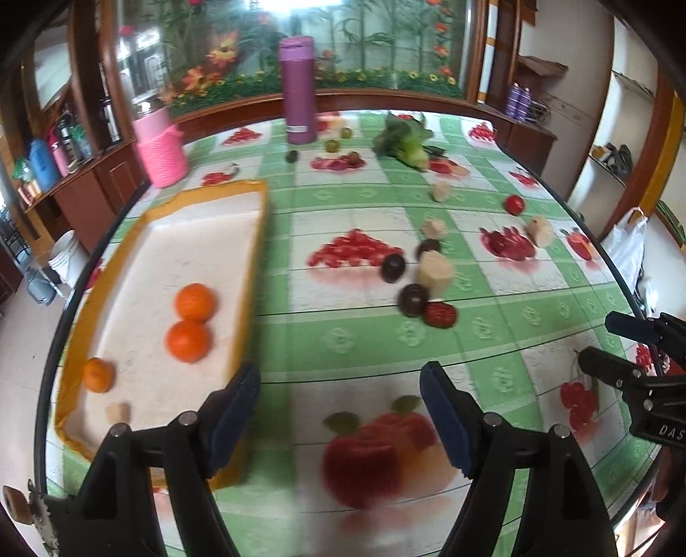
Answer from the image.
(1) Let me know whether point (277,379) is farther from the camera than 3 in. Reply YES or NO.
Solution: YES
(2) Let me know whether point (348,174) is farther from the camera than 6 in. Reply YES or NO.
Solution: YES
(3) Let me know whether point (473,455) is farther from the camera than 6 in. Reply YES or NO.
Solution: NO
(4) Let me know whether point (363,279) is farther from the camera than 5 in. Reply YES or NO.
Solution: YES
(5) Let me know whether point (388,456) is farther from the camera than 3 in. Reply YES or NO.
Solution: YES
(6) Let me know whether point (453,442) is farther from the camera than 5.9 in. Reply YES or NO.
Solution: NO
